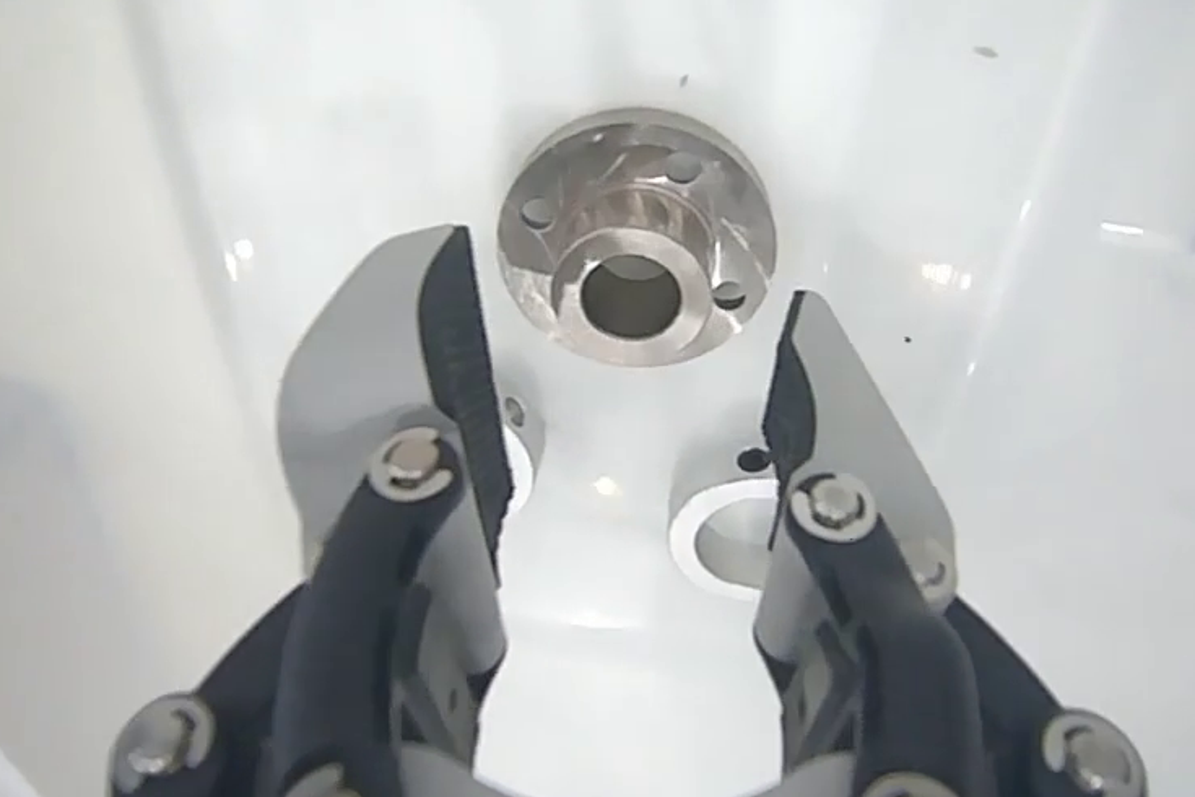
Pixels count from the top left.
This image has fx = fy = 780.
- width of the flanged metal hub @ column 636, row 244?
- 0.054m.
